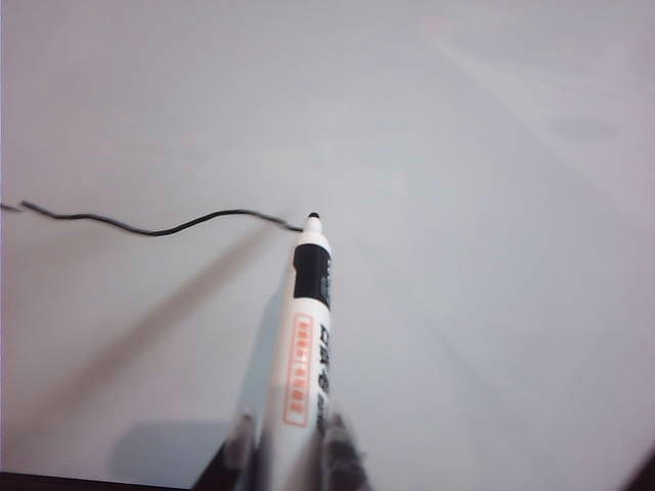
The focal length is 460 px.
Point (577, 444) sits 286 millimeters from the camera.
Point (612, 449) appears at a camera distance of 287 millimeters.
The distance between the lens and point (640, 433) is 289 millimeters.
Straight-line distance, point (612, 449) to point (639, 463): 19 millimeters.
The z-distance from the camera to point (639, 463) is 286 millimeters.
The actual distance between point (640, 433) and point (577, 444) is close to 42 millimeters.
